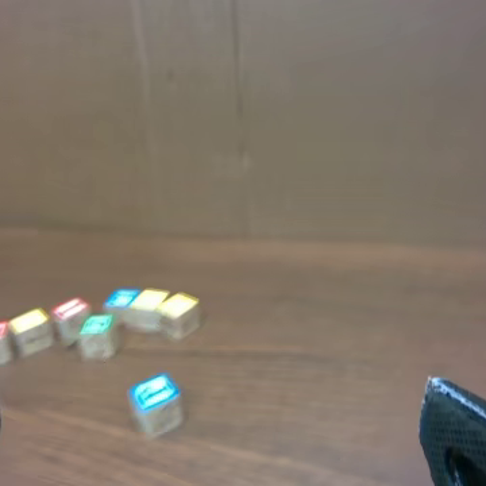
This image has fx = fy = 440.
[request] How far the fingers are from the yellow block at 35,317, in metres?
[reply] 0.397 m
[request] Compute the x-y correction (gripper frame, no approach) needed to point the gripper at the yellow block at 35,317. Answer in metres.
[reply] 0.177 m left / 0.187 m down
